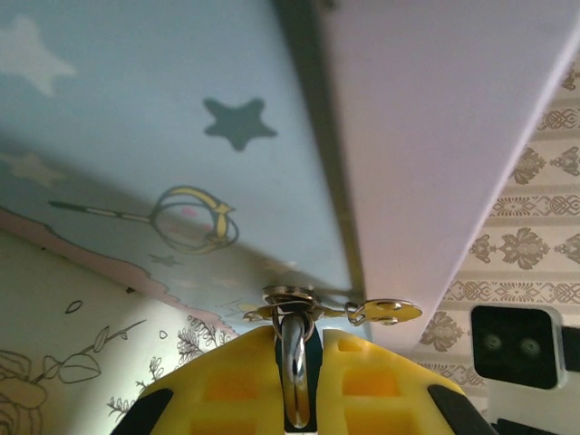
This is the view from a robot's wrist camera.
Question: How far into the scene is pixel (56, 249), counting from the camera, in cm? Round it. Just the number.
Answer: 7

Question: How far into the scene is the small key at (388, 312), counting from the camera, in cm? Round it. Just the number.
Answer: 9

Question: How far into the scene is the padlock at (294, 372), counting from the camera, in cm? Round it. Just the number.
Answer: 7

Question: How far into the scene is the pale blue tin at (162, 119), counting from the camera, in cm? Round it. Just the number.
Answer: 4

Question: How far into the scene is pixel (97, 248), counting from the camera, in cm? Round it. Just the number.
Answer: 7

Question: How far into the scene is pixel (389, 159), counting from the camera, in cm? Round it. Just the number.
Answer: 4

